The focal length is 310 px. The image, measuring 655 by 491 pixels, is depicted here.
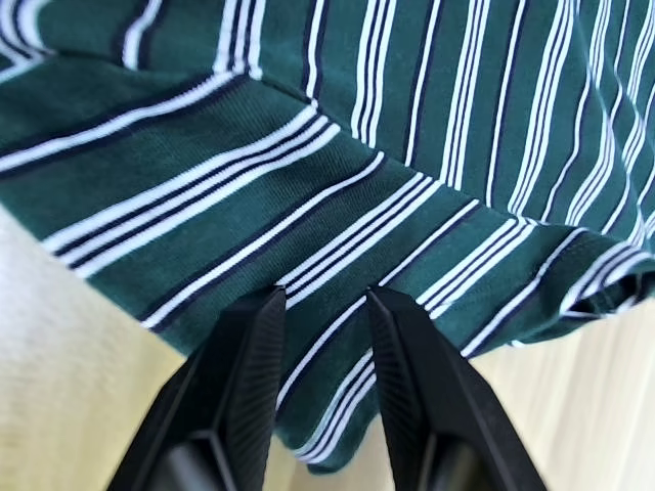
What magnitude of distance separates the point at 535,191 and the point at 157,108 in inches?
6.01

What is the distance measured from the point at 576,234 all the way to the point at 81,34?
0.18 m

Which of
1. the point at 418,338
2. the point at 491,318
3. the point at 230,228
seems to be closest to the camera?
the point at 418,338

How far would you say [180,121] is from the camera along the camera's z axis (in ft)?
0.27

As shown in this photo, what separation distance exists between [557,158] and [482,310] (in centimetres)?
8.7

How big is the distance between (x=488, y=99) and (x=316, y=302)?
0.11 m

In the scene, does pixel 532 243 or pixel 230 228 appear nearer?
pixel 230 228

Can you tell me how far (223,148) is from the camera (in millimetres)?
86

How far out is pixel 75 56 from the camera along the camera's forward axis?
2.99 inches

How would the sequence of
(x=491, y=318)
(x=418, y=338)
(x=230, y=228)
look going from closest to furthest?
(x=418, y=338) < (x=230, y=228) < (x=491, y=318)

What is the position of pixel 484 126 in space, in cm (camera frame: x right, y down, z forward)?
(6.5, -5.7, 13.0)

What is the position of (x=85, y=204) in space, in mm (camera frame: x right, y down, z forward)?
(-61, -15, 79)

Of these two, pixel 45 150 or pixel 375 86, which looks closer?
pixel 45 150

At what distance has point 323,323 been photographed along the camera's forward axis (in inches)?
4.15

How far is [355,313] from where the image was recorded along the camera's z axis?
107 millimetres

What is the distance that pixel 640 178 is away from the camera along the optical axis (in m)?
0.18

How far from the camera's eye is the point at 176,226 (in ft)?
0.28

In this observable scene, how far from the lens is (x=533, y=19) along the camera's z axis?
0.421 ft

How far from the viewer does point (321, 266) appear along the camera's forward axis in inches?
4.07

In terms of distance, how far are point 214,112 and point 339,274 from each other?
0.198 feet

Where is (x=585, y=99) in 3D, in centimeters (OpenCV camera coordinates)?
(12.5, -7.9, 14.9)

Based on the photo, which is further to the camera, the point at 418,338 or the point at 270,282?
the point at 270,282

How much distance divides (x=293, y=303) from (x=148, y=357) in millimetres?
48
